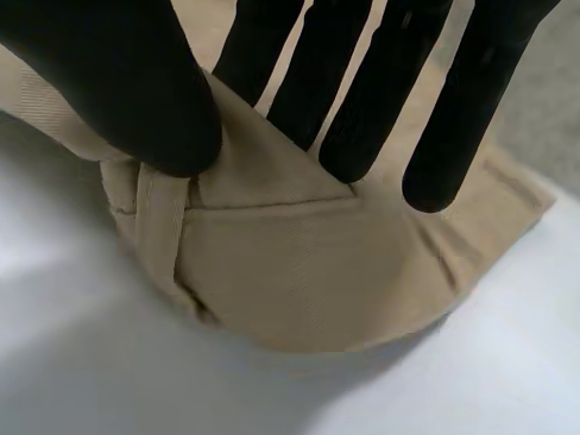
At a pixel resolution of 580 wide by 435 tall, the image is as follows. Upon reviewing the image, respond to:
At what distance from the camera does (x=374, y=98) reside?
0.137 m

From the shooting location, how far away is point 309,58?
0.140 meters

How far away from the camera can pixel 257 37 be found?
0.459ft

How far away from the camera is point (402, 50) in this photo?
0.428 ft

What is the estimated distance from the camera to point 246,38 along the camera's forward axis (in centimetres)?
14.0

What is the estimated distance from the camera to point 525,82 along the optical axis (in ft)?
1.715

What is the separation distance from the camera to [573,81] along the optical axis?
499 millimetres

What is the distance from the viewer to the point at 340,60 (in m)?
0.141

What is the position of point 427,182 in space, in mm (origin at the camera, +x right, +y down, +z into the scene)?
(39, -10, 132)

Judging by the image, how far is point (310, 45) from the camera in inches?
5.45
